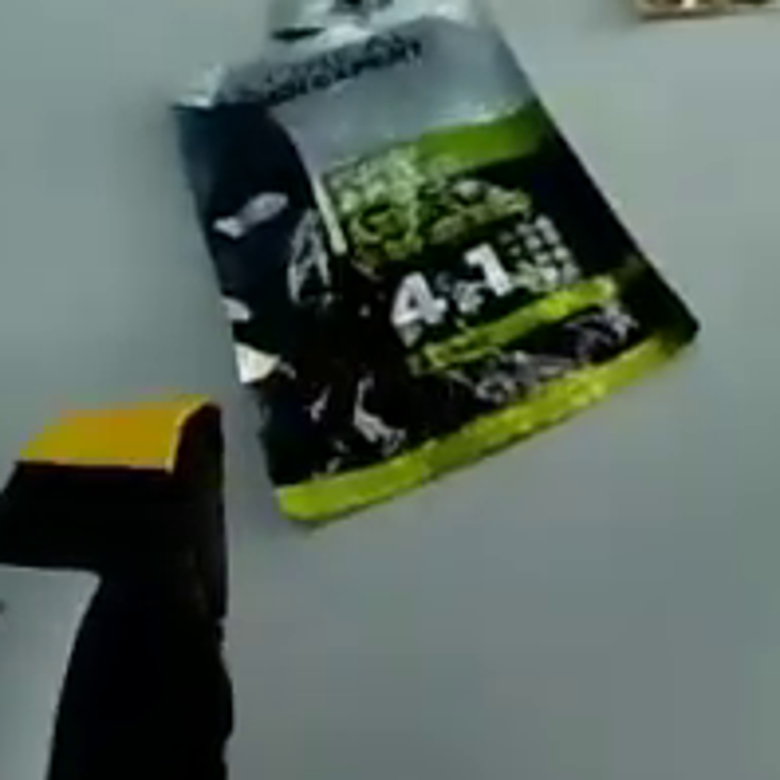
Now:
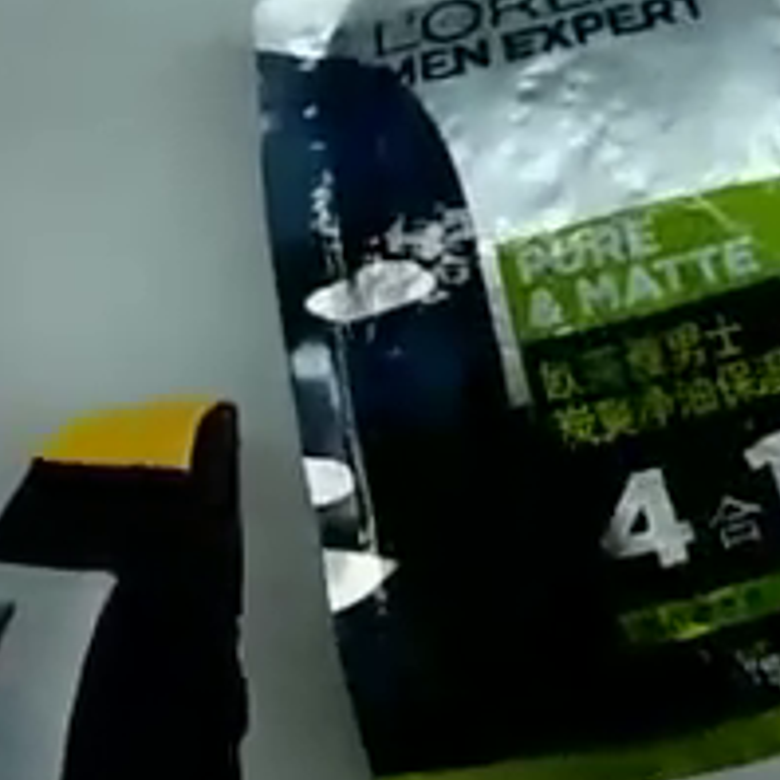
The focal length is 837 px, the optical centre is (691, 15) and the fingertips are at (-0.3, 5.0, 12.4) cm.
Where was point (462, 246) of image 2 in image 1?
[302, 179]
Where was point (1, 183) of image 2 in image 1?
out of view
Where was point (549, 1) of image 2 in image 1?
[337, 59]
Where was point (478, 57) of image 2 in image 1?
[300, 89]
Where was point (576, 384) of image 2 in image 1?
[370, 236]
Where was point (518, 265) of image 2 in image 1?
[332, 183]
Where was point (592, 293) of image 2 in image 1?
[373, 190]
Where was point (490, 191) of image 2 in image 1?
[314, 150]
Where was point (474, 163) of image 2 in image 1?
[304, 139]
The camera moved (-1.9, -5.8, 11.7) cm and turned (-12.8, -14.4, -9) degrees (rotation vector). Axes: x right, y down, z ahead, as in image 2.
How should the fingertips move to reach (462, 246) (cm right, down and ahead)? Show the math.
Same point in image 1: (302, 179)
Lens distortion: large, but it has little effect on this depth
With the camera's turn undone = (302, 179) rotated by (12.8, 14.4, 9) degrees = (534, -57)
Disparity in y = -57 - 246 = -303 px
Pixels from centre = -57 - 15 = -72 px
Depth = (focal length × move down - pixels from centre × move ahead) / disparity = (837 × (-5.8) - (-72) × 11.7) / (-303) = (-4854.6 - (-842.4)) / (-303) = -4012.2 / (-303) = 13.2 cm
Right of the camera ≈ -3.8 cm
Down from the camera ≈ 3.8 cm
From the fingertips = (right, down, depth) - fingertips = (-3.8, 3.8, 13.2) - (-0.3, 5.0, 12.4) = (-3.5, -1.2, 0.8) cm
Would the fingertips close on that exact spot? maybe
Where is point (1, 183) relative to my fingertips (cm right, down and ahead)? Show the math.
Same point in image 1: out of view, so can't triangulate
Depth by eye ≈ 14.2 cm
Right of the camera ≈ -16.0 cm
Down from the camera ≈ 3.9 cm
From the fingertips = (right, down, depth) - fingertips = (-16.0, 3.9, 14.2) - (-0.3, 5.0, 12.4) = (-15.7, -1.1, 1.8) cm
Would the fingertips close on that exact spot? no
